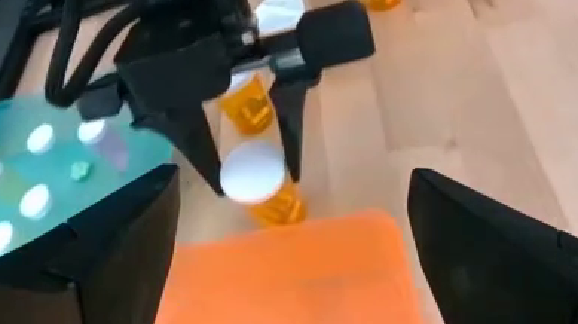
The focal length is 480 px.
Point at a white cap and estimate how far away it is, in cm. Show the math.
Position in the image: (253, 176)
Opposite edges: (220, 171), (286, 171)
Size in the image = 286 − 220 = 66 px
True size ≈ 4.3 cm
Distance from the camera = focal length × true size / size in the image = 480 × 4.3 / 66 = 31.3 cm
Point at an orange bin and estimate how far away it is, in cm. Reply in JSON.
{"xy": [289, 297], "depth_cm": 33.2}
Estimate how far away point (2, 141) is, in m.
0.514
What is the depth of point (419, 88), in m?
0.390
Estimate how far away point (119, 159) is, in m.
0.439
